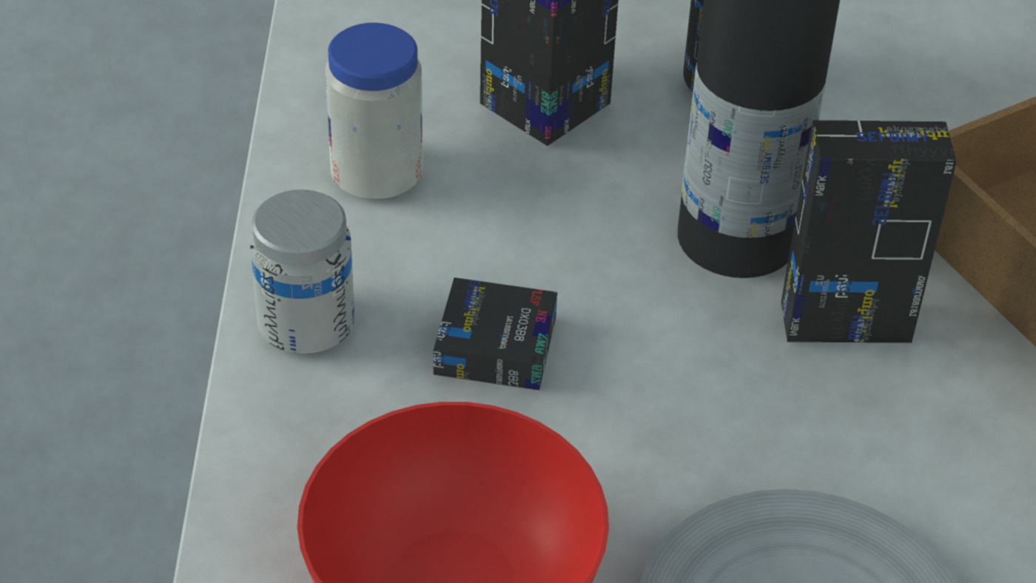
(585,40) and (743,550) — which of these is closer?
(743,550)

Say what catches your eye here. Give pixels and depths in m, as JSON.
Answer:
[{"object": "jar", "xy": [302, 271], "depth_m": 1.266}]

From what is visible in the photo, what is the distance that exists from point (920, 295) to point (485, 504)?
335 mm

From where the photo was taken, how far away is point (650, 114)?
1518 mm

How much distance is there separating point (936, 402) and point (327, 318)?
1.361ft

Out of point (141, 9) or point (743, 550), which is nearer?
point (743, 550)

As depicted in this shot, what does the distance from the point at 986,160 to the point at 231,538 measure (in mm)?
624

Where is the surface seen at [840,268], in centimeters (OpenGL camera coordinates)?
(21.5, 1.6, -129.5)

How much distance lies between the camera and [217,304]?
2.635 m

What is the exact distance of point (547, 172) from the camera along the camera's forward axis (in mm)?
1465

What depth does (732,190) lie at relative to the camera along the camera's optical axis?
4.377 ft

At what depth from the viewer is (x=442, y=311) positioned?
53.48 inches

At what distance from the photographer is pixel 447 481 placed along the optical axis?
122.6cm

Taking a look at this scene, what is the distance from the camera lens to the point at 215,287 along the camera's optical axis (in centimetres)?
265.8

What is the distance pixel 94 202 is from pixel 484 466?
5.486 feet

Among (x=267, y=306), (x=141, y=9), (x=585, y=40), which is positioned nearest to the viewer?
(x=267, y=306)

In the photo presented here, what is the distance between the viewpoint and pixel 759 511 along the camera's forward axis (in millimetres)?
1221

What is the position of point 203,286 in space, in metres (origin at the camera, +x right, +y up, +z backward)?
(-0.431, 0.007, -2.658)
